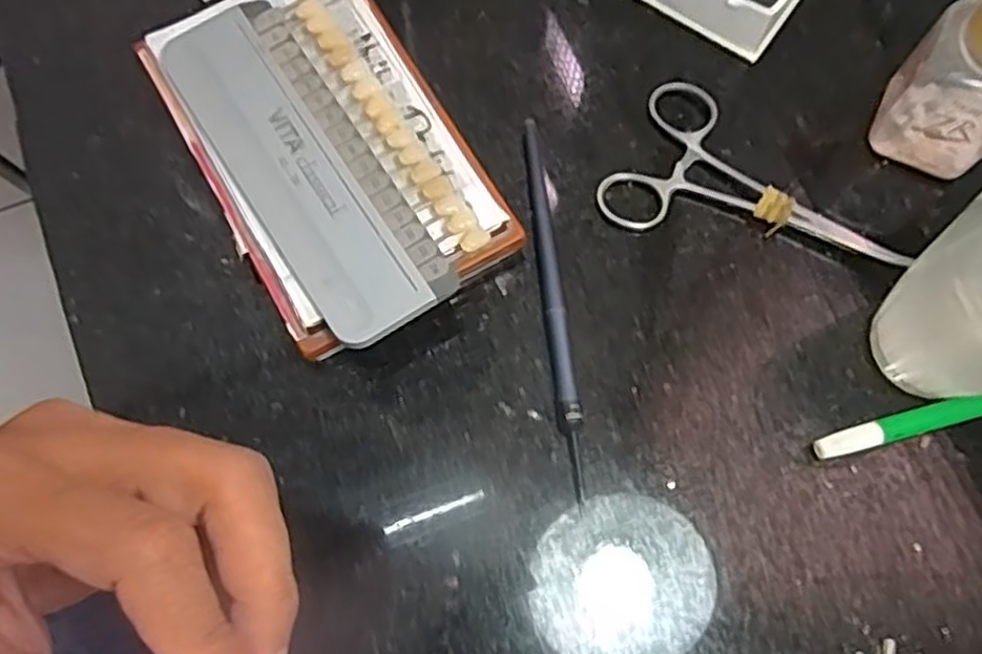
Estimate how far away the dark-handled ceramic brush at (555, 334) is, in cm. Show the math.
Edges: (526, 123), (581, 503)
Actual size parallel to the image plane ≈ 15.0 cm
Apparent size = √((581 - 526)² + (503 - 123)²) = 384 px
Focal length ≈ 740 px
Depth = focal length · actual size / apparent size = 740 · 15.0 / 384 = 28.9 cm
